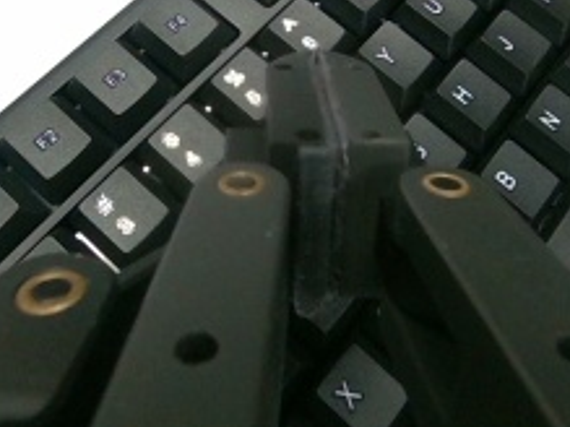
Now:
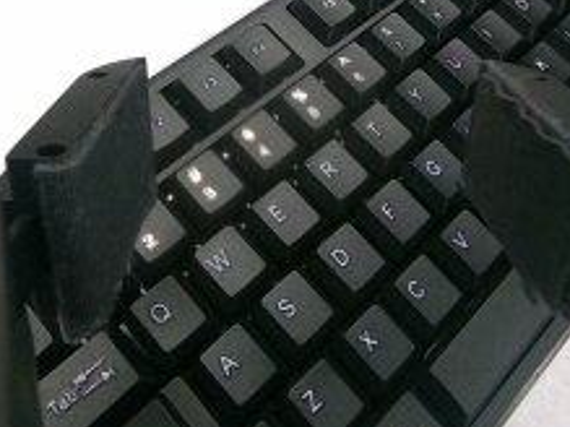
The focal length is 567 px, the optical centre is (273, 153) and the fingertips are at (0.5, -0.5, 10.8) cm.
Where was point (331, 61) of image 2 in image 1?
[273, 25]
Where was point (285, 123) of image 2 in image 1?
[219, 116]
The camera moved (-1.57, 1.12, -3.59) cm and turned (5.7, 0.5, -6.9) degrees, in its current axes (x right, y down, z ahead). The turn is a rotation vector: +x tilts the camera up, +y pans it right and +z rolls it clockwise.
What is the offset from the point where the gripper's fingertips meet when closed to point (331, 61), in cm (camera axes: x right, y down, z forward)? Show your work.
Same point in image 1: (273, 25)
Lens distortion: small
With the camera's turn undone = (273, 25) rotated by (-5.7, -0.5, 6.9) degrees = (280, 84)
Shift in x = 280 - 331 = -51 px
Pixels from centre = 280 - 273 = 7 px
Depth = (focal length · move right - pixels from centre · move ahead) / shift = (567 · (-1.57) - 7 · (-3.59)) / (-51) = (-890.19 - (-25.13)) / (-51) = -865.06 / (-51) = 17.0 cm
Right of the camera = (x - centre x) · depth / focal length = (331 - 273) · 17.0 / 567 = 1.7 cm
Down from the camera = (y - centre y) · depth / focal length = (61 - 153) · 17.0 / 567 = -2.8 cm
Offset = (right, down, depth) - fingertips = (1.7, -2.8, 17.0) - (0.5, -0.5, 10.8) = (1.2, -2.3, 6.2) cm
Between the fingers? no
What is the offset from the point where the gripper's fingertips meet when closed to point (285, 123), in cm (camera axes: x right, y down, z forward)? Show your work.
Same point in image 1: (219, 116)
Lens distortion: small
With the camera's turn undone = (219, 116) rotated by (-5.7, -0.5, 6.9) degrees = (216, 166)
Shift in x = 216 - 285 = -69 px
Pixels from centre = 216 - 273 = -57 px
Depth = (focal length · move right - pixels from centre · move ahead) / shift = (567 · (-1.57) - (-57) · (-3.59)) / (-69) = (-890.19 - 204.63) / (-69) = -1094.82 / (-69) = 15.9 cm
Right of the camera = (x - centre x) · depth / focal length = (285 - 273) · 15.9 / 567 = 0.3 cm
Down from the camera = (y - centre y) · depth / focal length = (123 - 153) · 15.9 / 567 = -0.8 cm
Offset = (right, down, depth) - fingertips = (0.3, -0.8, 15.9) - (0.5, -0.5, 10.8) = (-0.2, -0.3, 5.1) cm
Between the fingers? no
